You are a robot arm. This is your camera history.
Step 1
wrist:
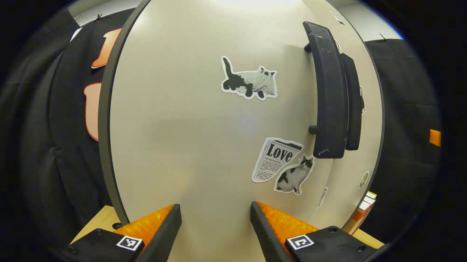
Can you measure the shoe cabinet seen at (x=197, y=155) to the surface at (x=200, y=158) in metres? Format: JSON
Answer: {"result_m": 0.004}
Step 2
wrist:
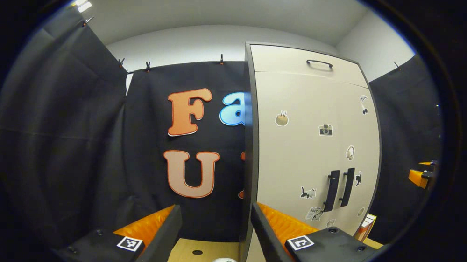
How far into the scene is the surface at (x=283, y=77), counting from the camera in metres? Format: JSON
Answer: {"result_m": 0.452}
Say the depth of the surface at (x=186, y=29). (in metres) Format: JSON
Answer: {"result_m": 1.212}
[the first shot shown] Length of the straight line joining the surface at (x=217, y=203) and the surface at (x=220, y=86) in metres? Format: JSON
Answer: {"result_m": 0.139}
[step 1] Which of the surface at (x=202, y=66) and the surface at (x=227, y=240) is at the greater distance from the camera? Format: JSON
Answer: {"result": "surface at (x=227, y=240)"}
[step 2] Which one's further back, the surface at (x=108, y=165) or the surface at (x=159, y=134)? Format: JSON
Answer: {"result": "surface at (x=159, y=134)"}
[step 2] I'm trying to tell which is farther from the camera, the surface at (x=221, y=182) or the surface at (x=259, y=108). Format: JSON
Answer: {"result": "surface at (x=221, y=182)"}
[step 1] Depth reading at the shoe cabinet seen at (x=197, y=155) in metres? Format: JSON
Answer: {"result_m": 0.137}
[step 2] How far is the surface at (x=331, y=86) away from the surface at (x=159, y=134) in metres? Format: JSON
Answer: {"result_m": 0.922}
